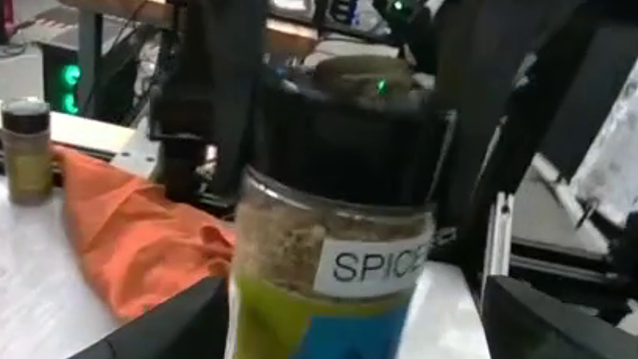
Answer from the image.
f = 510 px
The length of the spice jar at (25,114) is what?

11.0 centimeters

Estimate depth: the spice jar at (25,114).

49.2 centimeters

